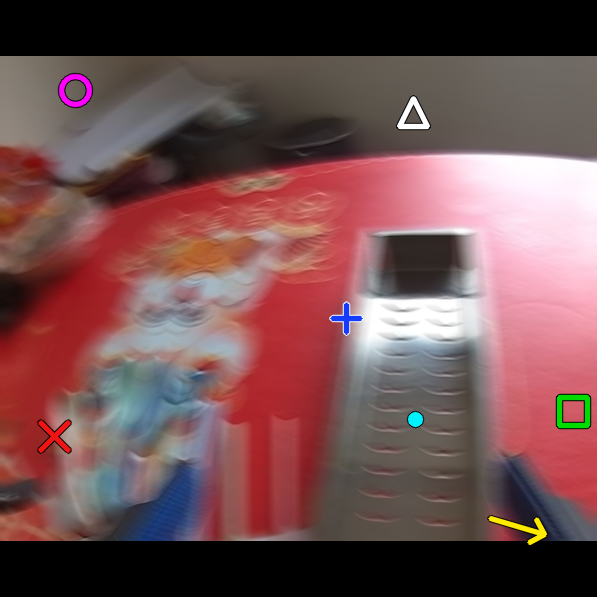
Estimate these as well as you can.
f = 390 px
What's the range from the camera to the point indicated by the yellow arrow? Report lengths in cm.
6.9

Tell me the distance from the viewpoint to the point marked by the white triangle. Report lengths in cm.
111.8

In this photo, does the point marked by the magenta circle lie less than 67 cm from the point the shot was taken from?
no

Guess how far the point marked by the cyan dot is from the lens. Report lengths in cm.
25.0

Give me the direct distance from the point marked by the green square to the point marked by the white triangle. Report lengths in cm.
114.0

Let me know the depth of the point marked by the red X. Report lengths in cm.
33.8

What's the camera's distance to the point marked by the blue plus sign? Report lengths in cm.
33.8

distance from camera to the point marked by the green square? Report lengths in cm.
21.6

